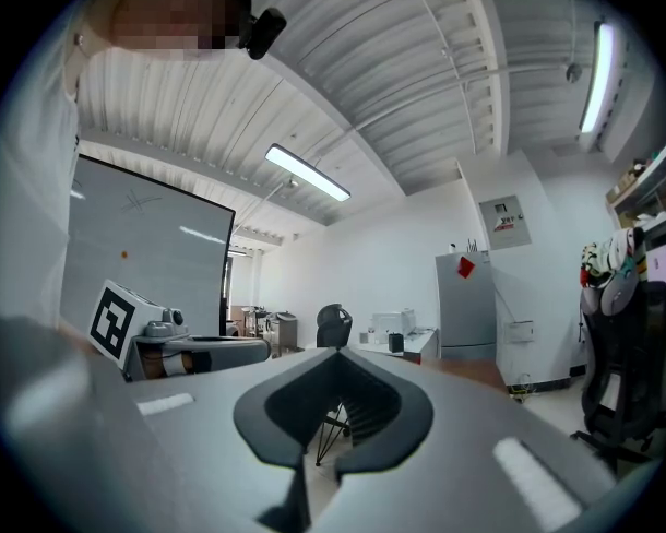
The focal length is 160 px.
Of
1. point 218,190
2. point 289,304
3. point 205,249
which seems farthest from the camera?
point 289,304

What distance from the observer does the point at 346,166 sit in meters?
2.022

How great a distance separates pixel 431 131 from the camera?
1400 millimetres

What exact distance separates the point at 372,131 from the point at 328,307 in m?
1.938

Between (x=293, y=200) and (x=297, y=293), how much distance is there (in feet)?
6.218

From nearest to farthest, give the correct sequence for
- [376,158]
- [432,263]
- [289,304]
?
[376,158] < [432,263] < [289,304]

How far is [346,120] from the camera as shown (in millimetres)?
1261

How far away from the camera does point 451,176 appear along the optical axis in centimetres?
191.9

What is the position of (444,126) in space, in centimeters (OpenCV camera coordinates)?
(125.7, -161.3, 128.8)

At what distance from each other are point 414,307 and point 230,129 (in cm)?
313.3

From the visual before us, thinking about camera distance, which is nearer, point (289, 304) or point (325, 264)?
point (325, 264)

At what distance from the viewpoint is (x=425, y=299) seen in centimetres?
189.3

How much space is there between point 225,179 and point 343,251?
2192 millimetres

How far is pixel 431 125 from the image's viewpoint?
1319 millimetres

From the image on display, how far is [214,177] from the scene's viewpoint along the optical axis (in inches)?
72.99

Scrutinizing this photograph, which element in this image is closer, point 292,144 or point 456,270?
point 456,270

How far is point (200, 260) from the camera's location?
78.3 cm

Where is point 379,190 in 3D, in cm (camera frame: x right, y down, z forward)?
(73.2, -121.4, 241.6)

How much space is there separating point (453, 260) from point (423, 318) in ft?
3.016

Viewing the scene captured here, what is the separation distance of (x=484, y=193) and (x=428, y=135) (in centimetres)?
96.4

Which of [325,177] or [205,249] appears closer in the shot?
[205,249]

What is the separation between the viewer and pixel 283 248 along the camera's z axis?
4183 millimetres

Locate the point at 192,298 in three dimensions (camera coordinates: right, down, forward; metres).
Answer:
(-0.757, 0.172, 0.731)
